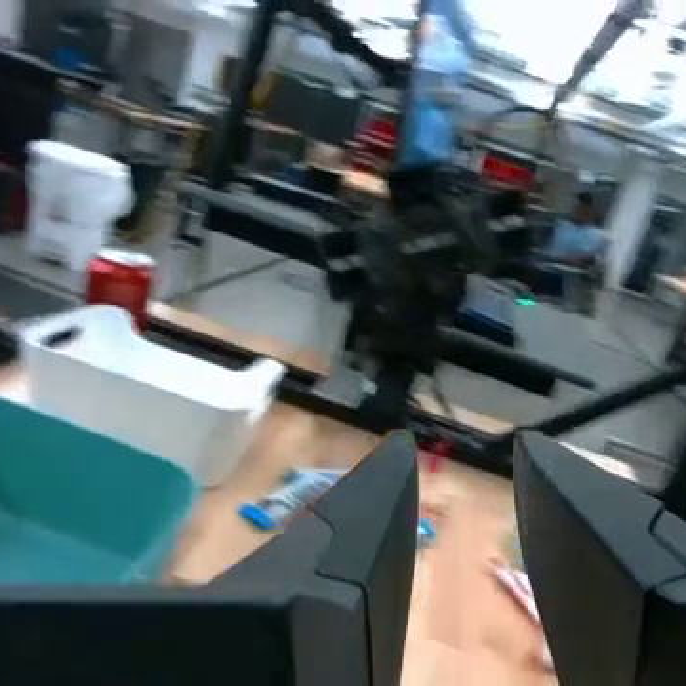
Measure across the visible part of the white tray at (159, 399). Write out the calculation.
Actual span: about 20.8 cm
Edges: (32, 324), (253, 430)
Apparent span = sqrt((253 - 32)^2 + (430 - 324)^2) = 245 px
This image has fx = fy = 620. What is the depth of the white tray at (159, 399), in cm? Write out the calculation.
Distance from the camera = focal length * actual span / apparent span = 620 * 20.8 / 245 = 52.6 cm
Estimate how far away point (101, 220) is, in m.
3.285
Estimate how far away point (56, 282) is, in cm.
310.5
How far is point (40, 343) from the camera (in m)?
0.509
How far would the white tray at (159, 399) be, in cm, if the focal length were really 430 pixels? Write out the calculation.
Distance from the camera = focal length * actual span / apparent span = 430 * 20.8 / 245 = 36.5 cm
